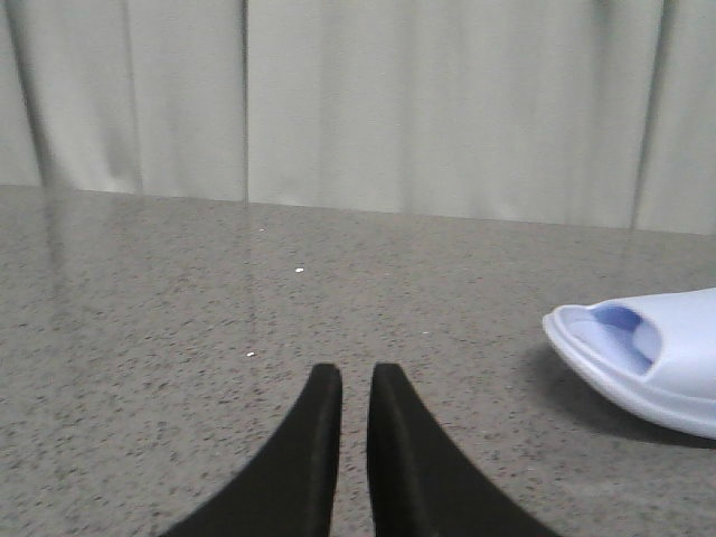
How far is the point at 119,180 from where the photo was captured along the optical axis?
0.64 meters

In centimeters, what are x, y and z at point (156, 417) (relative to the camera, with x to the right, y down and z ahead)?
(-9.8, 8.3, 26.9)

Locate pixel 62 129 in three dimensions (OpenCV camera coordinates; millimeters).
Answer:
(-335, -133, 630)

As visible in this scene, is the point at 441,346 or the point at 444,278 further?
the point at 444,278

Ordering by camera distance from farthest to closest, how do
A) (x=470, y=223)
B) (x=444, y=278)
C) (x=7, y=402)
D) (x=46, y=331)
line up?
(x=470, y=223)
(x=444, y=278)
(x=46, y=331)
(x=7, y=402)

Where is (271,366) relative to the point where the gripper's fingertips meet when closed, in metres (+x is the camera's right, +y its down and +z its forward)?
(-0.050, 0.036, 0.201)

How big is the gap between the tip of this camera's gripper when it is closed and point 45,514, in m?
0.17

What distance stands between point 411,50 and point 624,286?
0.31m

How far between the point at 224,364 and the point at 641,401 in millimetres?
217

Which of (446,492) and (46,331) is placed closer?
(446,492)

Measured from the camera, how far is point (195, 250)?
1.595ft

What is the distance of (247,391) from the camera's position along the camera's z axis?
0.29 metres

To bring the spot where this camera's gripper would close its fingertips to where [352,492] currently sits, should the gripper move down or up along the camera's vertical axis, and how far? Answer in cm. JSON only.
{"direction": "down", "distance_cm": 6.9}

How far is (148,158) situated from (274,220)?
17.3 cm

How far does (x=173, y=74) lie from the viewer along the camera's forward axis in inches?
23.04

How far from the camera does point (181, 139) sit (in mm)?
614

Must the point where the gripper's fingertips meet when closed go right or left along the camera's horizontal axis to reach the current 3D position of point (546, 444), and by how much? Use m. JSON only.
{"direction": "right", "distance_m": 0.091}

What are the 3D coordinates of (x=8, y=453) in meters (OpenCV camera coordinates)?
(-0.152, 0.090, 0.240)

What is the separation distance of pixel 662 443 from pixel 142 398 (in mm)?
260

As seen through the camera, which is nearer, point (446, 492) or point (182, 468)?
point (446, 492)

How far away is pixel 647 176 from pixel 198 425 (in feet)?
1.80

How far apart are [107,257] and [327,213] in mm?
238

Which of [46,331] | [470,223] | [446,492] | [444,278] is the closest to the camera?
[446,492]

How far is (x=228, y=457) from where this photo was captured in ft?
0.81

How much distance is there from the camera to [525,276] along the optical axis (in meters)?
0.47

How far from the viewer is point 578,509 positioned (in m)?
0.23

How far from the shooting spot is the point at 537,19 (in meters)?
0.56
